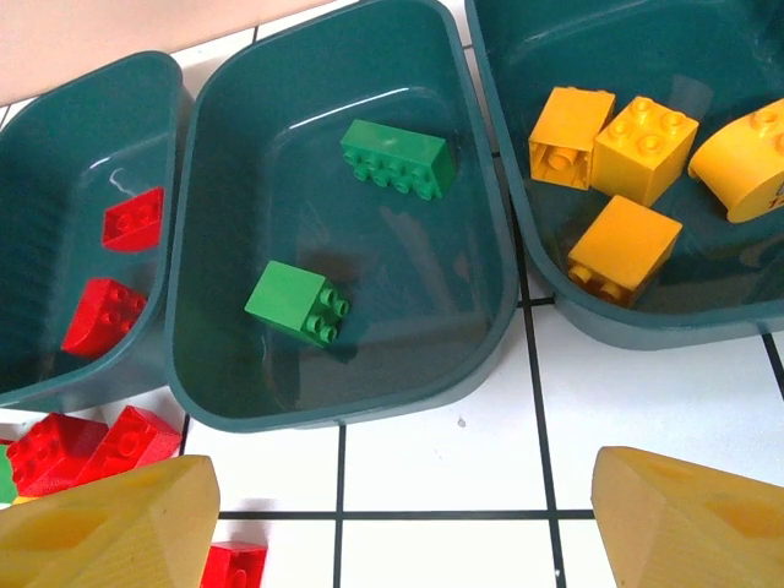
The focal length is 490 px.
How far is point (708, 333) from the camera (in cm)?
19.0
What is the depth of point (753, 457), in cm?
19.5
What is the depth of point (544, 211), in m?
0.264
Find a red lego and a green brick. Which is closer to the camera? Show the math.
Red lego: at (110, 306), depth ≈ 30.2 cm
Green brick: at (407, 159), depth ≈ 26.9 cm
Depths: 26.9 < 30.2
Answer: green brick
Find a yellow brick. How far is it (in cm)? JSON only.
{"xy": [641, 152], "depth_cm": 21.8}
